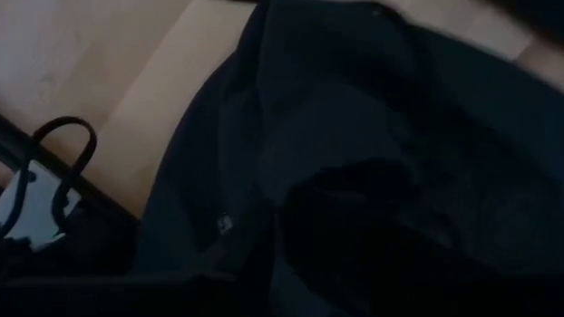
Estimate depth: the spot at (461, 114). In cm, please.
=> 18.3 cm
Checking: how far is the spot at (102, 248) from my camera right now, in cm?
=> 20.6 cm
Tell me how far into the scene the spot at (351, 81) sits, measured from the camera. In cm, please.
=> 17.1 cm
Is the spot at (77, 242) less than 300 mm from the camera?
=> yes
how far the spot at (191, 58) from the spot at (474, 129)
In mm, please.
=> 205 mm
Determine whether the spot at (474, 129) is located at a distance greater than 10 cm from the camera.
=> yes
